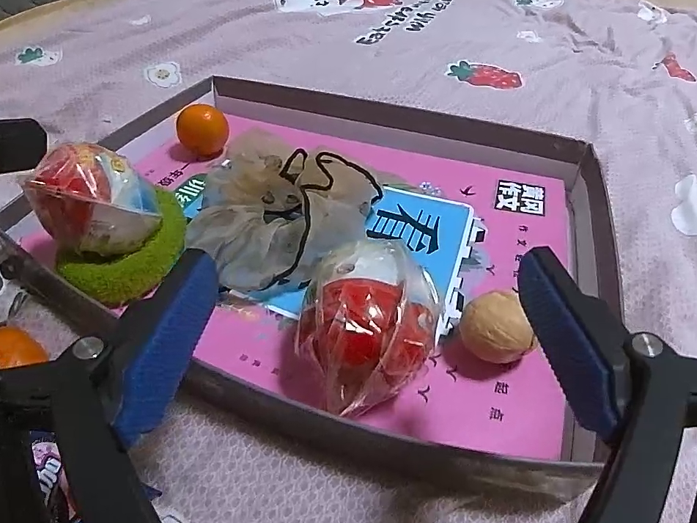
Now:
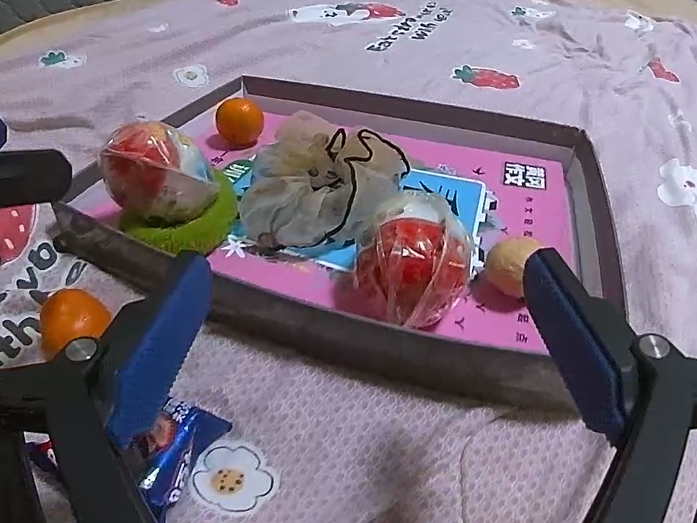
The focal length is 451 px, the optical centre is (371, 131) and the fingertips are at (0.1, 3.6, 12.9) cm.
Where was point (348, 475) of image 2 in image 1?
out of view
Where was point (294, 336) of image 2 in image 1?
[229, 401]
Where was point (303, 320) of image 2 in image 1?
[236, 387]
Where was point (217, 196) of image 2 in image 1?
[159, 225]
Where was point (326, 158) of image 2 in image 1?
[283, 183]
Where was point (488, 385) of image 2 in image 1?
[449, 476]
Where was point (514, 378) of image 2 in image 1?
[480, 474]
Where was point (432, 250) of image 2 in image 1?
[382, 323]
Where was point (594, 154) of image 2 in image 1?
[600, 172]
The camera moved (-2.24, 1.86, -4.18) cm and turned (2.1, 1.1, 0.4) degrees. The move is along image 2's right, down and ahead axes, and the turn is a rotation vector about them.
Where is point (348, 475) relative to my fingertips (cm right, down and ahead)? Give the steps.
In image 1: out of view, so can't triangulate
Estimated depth ≈ 13.2 cm
Right of the camera ≈ -0.9 cm
Down from the camera ≈ 12.8 cm
Offset = (right, down, depth) - fingertips = (-0.9, 12.8, 13.2) - (0.1, 3.6, 12.9) = (-1.0, 9.2, 0.3) cm
Between the fingers? no
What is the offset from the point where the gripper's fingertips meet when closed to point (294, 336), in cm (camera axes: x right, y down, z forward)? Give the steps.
In image 1: (229, 401)
Lens distortion: too large to triangulate
Estimated depth ≈ 17.7 cm
Right of the camera ≈ -3.3 cm
Down from the camera ≈ 8.7 cm
Offset = (right, down, depth) - fingertips = (-3.3, 8.7, 17.7) - (0.1, 3.6, 12.9) = (-3.4, 5.1, 4.8) cm
Between the fingers? no
